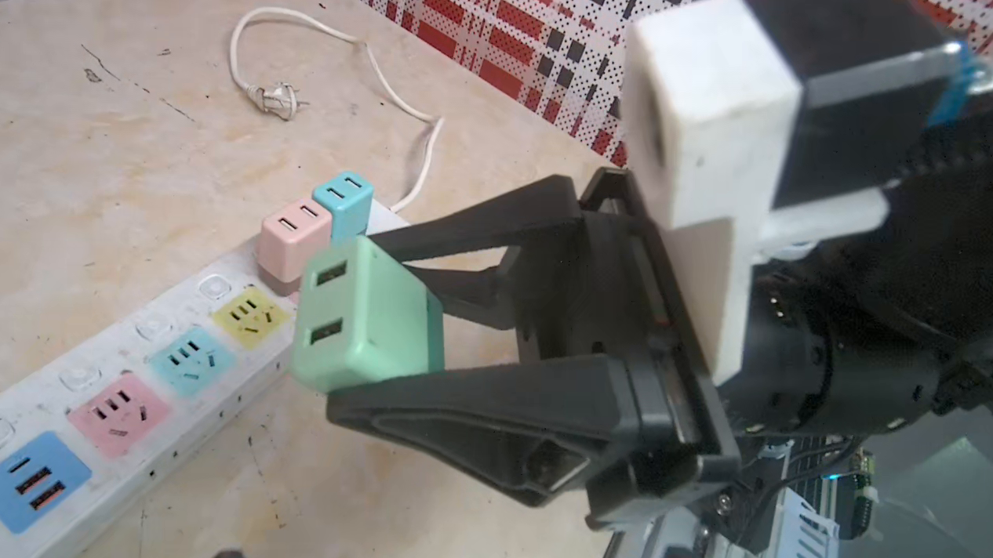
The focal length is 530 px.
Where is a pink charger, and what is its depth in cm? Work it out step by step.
Location: (296, 231)
Edge pixels: (266, 274), (316, 203)
Size in pixels = sqrt((316 - 266)^2 + (274 - 203)^2) = 87 px
True size: about 5.2 cm
Depth = focal length * true size / size in pixels = 530 * 5.2 / 87 = 31.7 cm
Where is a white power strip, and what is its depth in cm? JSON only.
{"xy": [25, 479], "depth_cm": 23.8}
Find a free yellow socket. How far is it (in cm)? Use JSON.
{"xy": [249, 316], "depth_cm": 32.5}
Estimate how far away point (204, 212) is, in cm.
41.0
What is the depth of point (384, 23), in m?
0.710
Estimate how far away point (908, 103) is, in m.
0.084
